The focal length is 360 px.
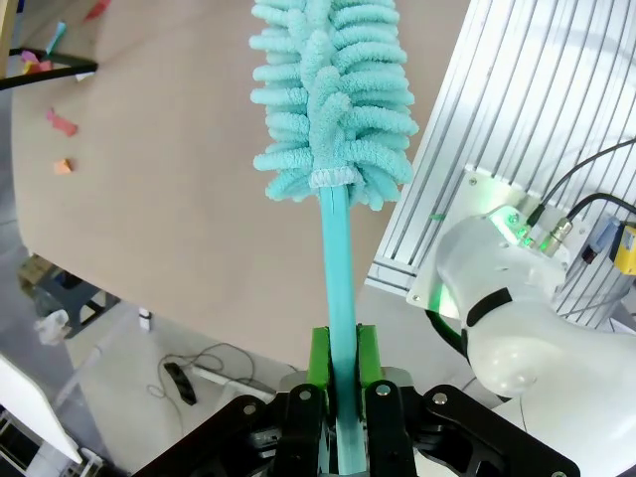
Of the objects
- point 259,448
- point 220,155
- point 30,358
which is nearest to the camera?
point 259,448

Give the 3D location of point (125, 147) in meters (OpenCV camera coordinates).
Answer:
(-0.242, -0.120, 0.393)

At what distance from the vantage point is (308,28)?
0.370ft

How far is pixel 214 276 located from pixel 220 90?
23.4 cm

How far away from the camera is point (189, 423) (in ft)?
7.414

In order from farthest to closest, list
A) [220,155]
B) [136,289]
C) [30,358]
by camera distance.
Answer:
[30,358] > [136,289] > [220,155]

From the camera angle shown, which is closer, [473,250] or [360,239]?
[360,239]

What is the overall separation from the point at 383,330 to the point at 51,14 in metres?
1.475

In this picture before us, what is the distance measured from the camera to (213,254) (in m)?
0.442

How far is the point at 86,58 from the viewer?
1.130 feet

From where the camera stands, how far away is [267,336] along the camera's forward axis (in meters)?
0.489

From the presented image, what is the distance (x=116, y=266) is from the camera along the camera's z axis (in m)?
0.484

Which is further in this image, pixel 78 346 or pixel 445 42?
pixel 78 346

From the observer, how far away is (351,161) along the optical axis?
4.77 inches

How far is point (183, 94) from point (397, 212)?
33.5 cm

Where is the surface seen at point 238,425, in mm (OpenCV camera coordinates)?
(-23, 52, 92)

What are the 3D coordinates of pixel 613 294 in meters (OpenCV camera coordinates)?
(0.542, 0.093, 0.504)

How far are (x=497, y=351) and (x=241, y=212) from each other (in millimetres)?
311

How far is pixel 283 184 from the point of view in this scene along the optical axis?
0.430 ft

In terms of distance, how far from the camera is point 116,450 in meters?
3.068

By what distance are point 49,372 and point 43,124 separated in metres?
3.285

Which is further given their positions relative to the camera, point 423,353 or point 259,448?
point 423,353

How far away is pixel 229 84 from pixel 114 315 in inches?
78.78
